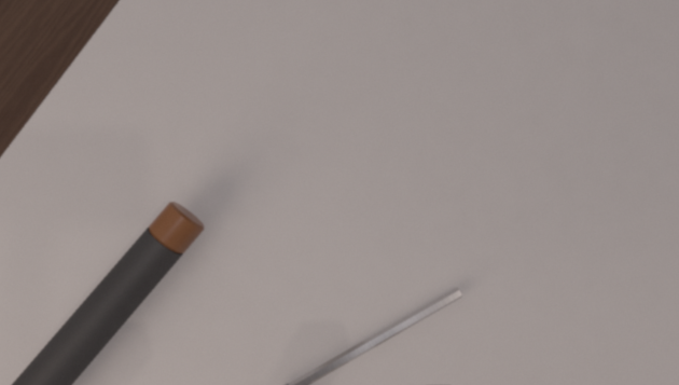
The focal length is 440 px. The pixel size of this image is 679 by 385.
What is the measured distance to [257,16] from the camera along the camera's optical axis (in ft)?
0.642

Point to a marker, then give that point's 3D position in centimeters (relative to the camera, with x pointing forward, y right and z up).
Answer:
(91, 326), at (16.0, -9.3, -5.0)

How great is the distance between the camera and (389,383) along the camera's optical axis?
0.174 m

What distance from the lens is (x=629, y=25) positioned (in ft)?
0.636

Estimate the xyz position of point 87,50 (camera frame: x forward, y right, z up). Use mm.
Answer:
(194, -116, 65)

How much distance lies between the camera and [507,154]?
7.33 inches

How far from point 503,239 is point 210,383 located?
131mm

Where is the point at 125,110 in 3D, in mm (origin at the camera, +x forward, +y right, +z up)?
(190, -95, 36)

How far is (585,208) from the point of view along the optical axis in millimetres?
183

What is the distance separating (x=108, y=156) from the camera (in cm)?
18.7

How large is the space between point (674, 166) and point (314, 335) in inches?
6.36

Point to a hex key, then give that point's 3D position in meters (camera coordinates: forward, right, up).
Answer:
(354, 354), at (0.172, 0.005, -0.063)

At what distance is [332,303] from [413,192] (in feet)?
0.185

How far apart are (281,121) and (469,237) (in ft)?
0.303

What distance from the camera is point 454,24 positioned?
0.638ft

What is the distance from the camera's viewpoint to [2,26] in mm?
1029
